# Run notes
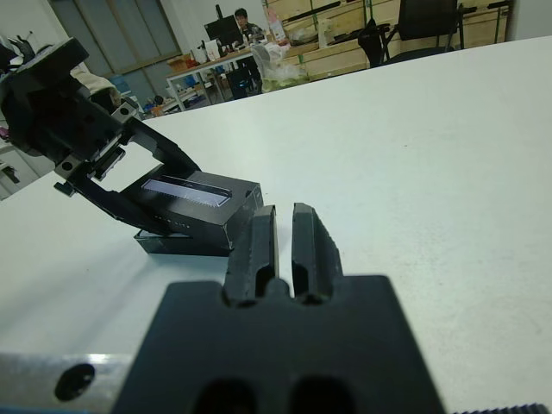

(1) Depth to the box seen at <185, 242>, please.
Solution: roughly 21.3 cm
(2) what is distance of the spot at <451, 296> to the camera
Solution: roughly 13.3 cm
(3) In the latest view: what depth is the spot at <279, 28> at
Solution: roughly 248.5 cm
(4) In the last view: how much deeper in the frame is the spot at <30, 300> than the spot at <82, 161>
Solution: roughly 3.1 cm
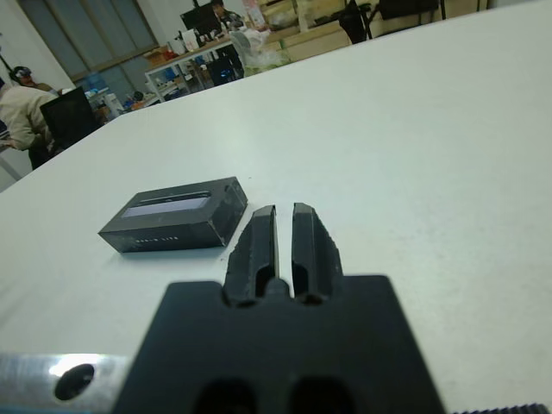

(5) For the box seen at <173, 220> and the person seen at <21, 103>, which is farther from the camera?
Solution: the person
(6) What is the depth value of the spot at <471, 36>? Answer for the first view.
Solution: roughly 190.9 cm
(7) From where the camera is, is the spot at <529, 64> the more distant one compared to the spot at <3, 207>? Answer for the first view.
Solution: nope
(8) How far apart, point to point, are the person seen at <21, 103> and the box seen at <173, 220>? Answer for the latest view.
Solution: roughly 224.4 cm
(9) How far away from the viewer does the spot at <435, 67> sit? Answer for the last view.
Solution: roughly 31.6 cm
